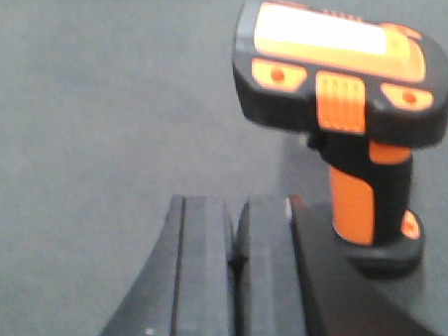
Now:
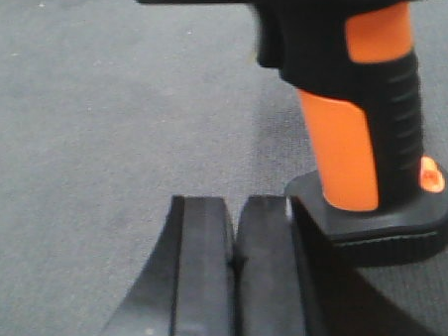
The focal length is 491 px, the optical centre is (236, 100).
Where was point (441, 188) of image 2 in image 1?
[416, 236]
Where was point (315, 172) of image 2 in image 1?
[329, 207]
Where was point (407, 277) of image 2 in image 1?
[383, 289]
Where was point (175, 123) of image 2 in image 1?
[218, 135]
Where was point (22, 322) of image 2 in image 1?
[105, 280]
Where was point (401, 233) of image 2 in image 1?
[385, 262]
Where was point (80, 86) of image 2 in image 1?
[136, 84]
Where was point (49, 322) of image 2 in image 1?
[125, 283]
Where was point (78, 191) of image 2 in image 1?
[140, 182]
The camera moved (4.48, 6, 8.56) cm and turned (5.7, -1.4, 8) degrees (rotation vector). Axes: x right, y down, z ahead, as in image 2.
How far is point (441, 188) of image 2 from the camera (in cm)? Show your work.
Same point in image 1: (416, 236)
Lens distortion: small
Without the rotation = (416, 236) rotated by (-5.7, 1.4, -8) degrees = (457, 263)
Shift in y = 263 − 188 = 75 px
Pixels from centre = 263 − 100 = 163 px
Depth = (focal length × move down − pixels from centre × move ahead) / shift = (491 × 6 − 163 × 8.56) / 75 = (2946 − 1395.28) / 75 = 1550.72 / 75 = 20.7 cm
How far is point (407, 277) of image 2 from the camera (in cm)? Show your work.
Same point in image 1: (383, 289)
Lens distortion: small
Without the rotation = (383, 289) rotated by (-5.7, 1.4, -8) degrees = (433, 324)
Shift in y = 324 − 277 = 47 px
Pixels from centre = 324 − 100 = 224 px
Depth = (focal length × move down − pixels from centre × move ahead) / shift = (491 × 6 − 224 × 8.56) / 47 = (2946 − 1917.44) / 47 = 1028.56 / 47 = 21.9 cm
